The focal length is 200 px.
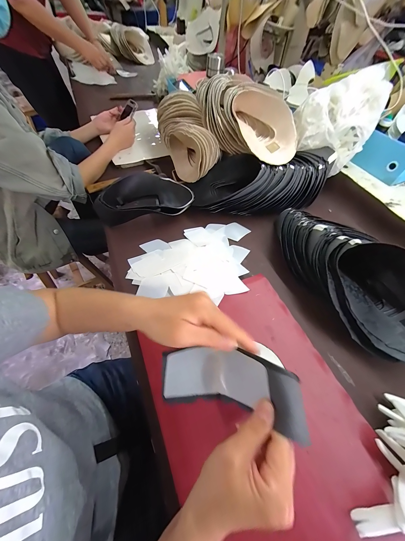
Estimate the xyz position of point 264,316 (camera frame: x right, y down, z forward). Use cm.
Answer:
(12.7, 9.4, 40.5)

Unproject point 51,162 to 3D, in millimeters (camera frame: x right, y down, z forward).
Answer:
(-408, -292, 540)

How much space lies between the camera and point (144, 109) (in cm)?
101.3

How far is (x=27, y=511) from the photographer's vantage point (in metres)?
0.180

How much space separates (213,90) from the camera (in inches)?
22.72

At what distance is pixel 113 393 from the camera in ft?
1.419

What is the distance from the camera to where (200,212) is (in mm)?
570

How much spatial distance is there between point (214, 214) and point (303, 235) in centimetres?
24.4

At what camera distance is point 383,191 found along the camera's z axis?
23.25 inches

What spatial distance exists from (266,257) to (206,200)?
233mm

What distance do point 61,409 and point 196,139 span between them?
679 millimetres

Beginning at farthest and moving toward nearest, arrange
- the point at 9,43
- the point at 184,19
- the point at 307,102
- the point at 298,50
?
the point at 184,19 > the point at 9,43 > the point at 298,50 > the point at 307,102

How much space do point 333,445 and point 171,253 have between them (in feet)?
1.505

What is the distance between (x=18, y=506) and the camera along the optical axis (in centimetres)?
17.7

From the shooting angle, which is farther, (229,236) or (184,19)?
(184,19)

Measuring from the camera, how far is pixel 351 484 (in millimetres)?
276

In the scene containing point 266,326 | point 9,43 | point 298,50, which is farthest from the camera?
point 9,43

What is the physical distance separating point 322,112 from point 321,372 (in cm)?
61.2

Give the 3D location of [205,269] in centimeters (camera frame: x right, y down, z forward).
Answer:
(0.7, -0.2, 46.2)

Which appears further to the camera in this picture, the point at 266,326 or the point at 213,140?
the point at 213,140

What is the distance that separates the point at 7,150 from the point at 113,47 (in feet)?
6.023

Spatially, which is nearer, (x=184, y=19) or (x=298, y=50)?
(x=298, y=50)

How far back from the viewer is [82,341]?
3.452 ft
